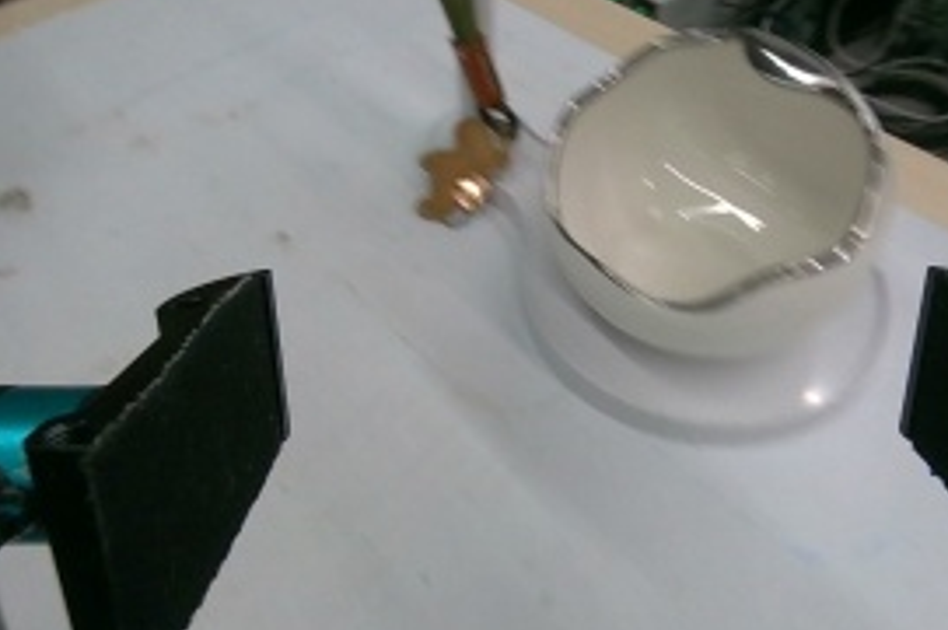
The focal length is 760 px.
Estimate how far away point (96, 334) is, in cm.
34.9
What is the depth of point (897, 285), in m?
0.365
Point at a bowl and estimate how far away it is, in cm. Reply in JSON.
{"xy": [718, 183], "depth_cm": 33.1}
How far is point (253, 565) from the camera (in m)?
0.278
